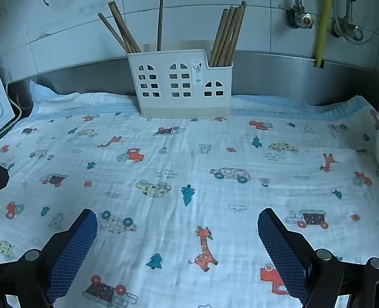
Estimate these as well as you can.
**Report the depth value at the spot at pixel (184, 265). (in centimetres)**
approximately 19.9 centimetres

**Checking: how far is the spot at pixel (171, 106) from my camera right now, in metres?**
approximately 0.419 metres

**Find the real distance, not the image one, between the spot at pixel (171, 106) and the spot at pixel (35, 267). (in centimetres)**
approximately 39.0 centimetres

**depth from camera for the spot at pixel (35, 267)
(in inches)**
approximately 2.1 inches

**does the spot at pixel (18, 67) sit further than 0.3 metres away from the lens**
yes

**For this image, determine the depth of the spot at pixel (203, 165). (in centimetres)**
approximately 31.6 centimetres

